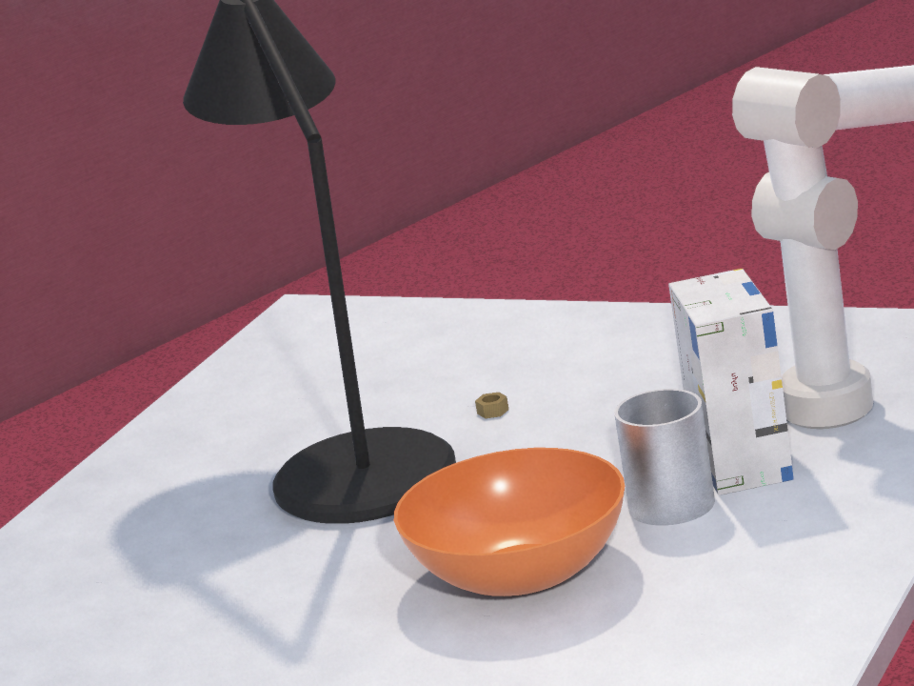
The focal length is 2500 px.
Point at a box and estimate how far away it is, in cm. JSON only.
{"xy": [734, 377], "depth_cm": 202.4}
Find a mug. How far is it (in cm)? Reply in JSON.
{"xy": [665, 456], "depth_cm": 200.3}
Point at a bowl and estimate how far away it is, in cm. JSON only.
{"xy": [511, 518], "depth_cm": 204.7}
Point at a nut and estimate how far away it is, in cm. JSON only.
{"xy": [491, 405], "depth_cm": 227.4}
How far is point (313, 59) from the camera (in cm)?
216.9
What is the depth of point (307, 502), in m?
2.133
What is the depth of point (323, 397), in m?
2.385
